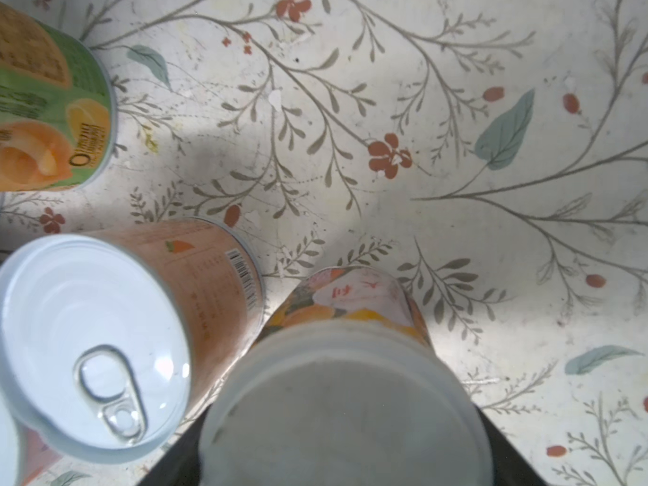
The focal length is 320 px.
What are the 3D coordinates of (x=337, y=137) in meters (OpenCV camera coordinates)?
(0.007, -0.045, 0.144)

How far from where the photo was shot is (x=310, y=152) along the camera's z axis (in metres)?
0.15

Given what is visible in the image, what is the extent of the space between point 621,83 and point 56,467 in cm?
34.8

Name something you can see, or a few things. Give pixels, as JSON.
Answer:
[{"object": "white-lidded orange can", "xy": [345, 429]}]

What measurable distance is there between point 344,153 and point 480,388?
12.2cm

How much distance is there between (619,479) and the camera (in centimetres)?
14.1

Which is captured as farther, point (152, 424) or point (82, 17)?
point (82, 17)

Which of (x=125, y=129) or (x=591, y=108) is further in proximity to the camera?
(x=125, y=129)

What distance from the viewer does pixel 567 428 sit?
0.466 feet

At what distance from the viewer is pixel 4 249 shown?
0.618 ft

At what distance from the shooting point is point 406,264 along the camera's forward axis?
0.15 meters

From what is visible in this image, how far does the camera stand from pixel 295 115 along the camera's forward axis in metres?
0.15

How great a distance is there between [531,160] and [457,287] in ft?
0.20

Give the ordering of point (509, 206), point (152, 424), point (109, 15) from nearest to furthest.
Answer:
1. point (152, 424)
2. point (509, 206)
3. point (109, 15)

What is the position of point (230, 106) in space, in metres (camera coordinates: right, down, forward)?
(-0.043, -0.060, 0.152)

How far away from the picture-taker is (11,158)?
13.0cm

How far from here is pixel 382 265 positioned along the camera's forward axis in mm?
149

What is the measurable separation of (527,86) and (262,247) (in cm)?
13.5
